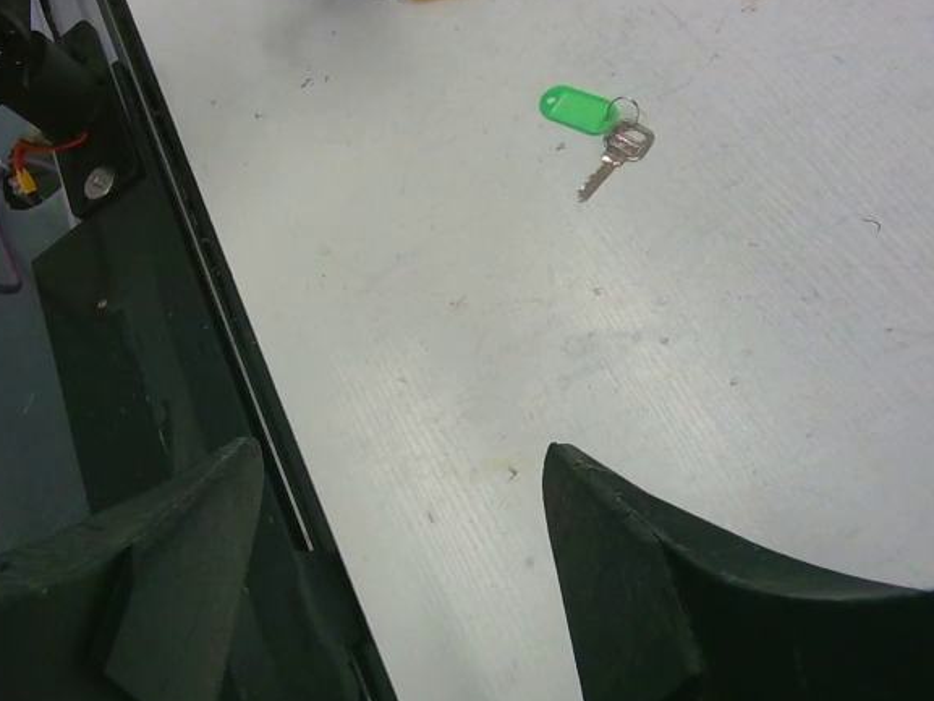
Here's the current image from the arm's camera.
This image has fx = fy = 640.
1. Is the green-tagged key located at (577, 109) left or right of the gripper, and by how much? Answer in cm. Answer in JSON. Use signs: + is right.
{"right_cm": 9.8}
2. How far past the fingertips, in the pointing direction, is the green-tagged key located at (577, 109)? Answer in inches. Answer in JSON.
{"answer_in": 10.9}
